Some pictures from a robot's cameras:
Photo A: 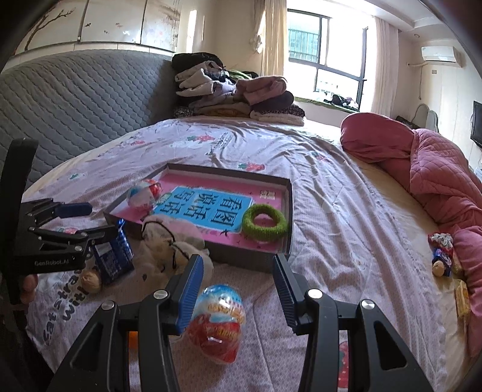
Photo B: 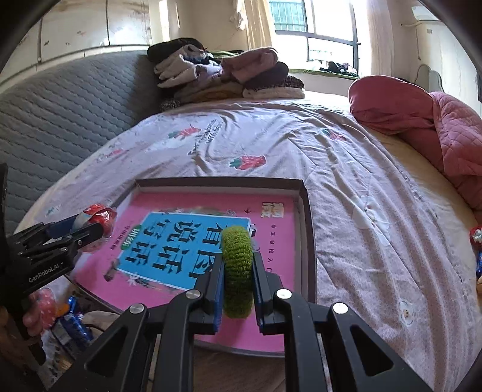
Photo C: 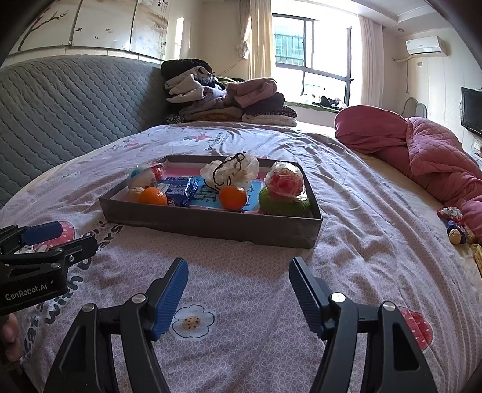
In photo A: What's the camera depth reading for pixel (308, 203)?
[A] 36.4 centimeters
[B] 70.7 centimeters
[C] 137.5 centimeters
A

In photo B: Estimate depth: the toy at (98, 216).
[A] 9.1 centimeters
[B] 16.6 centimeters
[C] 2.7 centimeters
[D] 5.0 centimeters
B

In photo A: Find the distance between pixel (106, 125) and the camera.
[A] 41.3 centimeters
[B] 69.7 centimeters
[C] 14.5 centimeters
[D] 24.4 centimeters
B

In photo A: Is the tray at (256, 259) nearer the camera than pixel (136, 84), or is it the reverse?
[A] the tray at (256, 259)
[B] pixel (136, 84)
A

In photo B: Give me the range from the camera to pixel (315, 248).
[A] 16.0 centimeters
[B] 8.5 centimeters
A

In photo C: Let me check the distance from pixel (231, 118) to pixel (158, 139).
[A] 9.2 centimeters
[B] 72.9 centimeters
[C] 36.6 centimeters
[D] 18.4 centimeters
B

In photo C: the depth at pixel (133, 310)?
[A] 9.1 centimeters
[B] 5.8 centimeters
B

